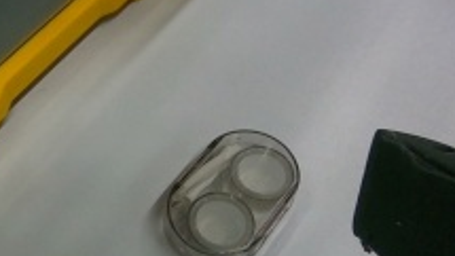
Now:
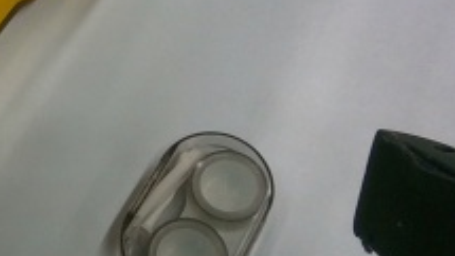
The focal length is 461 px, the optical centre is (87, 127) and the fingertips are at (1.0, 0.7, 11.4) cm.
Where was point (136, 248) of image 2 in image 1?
[180, 210]
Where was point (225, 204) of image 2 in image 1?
[257, 186]
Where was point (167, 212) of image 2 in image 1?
[208, 187]
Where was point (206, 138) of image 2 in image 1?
[247, 135]
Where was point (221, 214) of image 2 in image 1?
[252, 194]
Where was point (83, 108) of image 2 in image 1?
[146, 105]
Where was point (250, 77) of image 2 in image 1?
[291, 95]
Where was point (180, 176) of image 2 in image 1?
[222, 162]
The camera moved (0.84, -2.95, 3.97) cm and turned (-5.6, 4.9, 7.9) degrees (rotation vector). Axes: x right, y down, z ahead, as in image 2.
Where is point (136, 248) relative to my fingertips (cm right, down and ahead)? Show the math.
Match in image 1: (180, 210)
Lens distortion: small
Without the rotation = (180, 210) rotated by (5.6, -4.9, -7.9) degrees = (146, 153)
Disparity in y = 153 - 248 = -95 px
Pixels from centre = 153 - 127 = 26 px
Depth = (focal length × move down - pixels from centre × move ahead) / disparity = (461 × (-2.95) - 26 × 3.97) / (-95) = (-1359.95 - 103.22) / (-95) = -1463.17 / (-95) = 15.4 cm
Right of the camera = (x - centre x) × depth / focal length = (136 - 87) × 15.4 / 461 = 1.6 cm
Down from the camera = (y - centre y) × depth / focal length = (248 - 127) × 15.4 / 461 = 4.0 cm
Offset = (right, down, depth) - fingertips = (1.6, 4.0, 15.4) - (1.0, 0.7, 11.4) = (0.6, 3.3, 4.0) cm
Between the fingers? no
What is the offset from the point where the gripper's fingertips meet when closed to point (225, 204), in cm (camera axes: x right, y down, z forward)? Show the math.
Match in image 1: (257, 186)
Lens distortion: small
Without the rotation = (257, 186) rotated by (5.6, -4.9, -7.9) degrees = (216, 119)
Disparity in y = 119 - 204 = -85 px
Pixels from centre = 119 - 127 = -8 px
Depth = (focal length × move down - pixels from centre × move ahead) / disparity = (461 × (-2.95) - (-8) × 3.97) / (-85) = (-1359.95 - (-31.76)) / (-85) = -1328.19 / (-85) = 15.6 cm
Right of the camera = (x - centre x) × depth / focal length = (225 - 87) × 15.6 / 461 = 4.7 cm
Down from the camera = (y - centre y) × depth / focal length = (204 - 127) × 15.6 / 461 = 2.6 cm
Offset = (right, down, depth) - fingertips = (4.7, 2.6, 15.6) - (1.0, 0.7, 11.4) = (3.7, 1.9, 4.2) cm
Between the fingers? no
